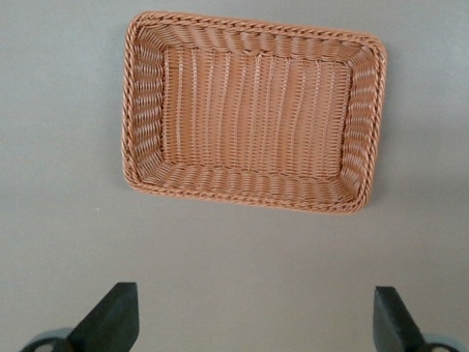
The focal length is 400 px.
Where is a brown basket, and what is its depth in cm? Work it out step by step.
Location: (259, 113)
Edges: (125, 98), (379, 126)
Size in pixels = sqrt((379 - 125)^2 + (126 - 98)^2) = 256 px
Real size: about 34.2 cm
Depth = focal length * real size / size in pixels = 400 * 34.2 / 256 = 53.4 cm
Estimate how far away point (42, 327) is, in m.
0.66
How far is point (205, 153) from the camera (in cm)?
60.5
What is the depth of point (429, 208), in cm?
62.0
